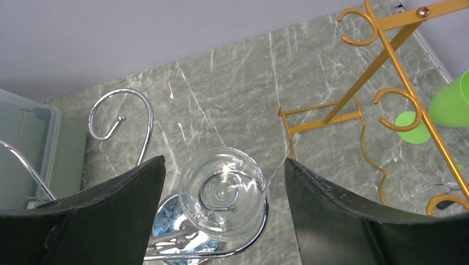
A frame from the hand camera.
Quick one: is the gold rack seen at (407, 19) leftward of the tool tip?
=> no
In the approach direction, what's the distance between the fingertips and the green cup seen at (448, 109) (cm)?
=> 19.4 centimeters in the pointing direction.
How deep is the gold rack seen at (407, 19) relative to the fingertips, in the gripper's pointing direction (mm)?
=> 118 millimeters in the pointing direction.
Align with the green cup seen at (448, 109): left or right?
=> right
